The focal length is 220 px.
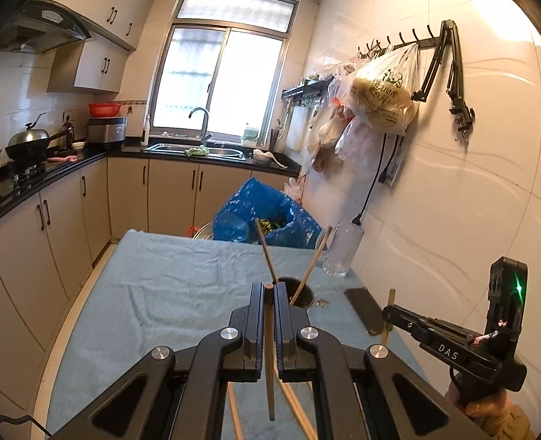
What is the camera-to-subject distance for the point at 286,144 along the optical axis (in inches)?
72.35

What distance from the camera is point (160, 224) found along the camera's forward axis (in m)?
1.55

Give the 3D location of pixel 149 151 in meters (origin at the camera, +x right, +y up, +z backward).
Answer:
(-0.843, 0.485, -1.345)

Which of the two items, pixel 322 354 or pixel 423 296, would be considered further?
pixel 423 296

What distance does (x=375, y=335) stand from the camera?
42.6cm

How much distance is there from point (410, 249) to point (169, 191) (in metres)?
1.47

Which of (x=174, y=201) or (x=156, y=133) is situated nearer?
(x=174, y=201)

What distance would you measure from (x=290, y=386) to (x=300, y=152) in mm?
1531

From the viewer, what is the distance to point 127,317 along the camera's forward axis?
32.2 centimetres

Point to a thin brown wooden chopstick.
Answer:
[269,356]

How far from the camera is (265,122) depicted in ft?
6.40

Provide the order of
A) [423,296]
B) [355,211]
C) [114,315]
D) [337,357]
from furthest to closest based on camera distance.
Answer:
1. [355,211]
2. [423,296]
3. [114,315]
4. [337,357]

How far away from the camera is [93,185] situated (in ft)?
3.67

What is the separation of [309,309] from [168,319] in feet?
1.00

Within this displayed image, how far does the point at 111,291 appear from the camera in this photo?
0.36 meters

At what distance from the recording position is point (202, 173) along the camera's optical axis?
1.46 m

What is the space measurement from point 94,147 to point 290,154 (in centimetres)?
156.6

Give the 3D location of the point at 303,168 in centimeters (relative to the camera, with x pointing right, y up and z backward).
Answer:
(22.9, 35.7, -151.0)
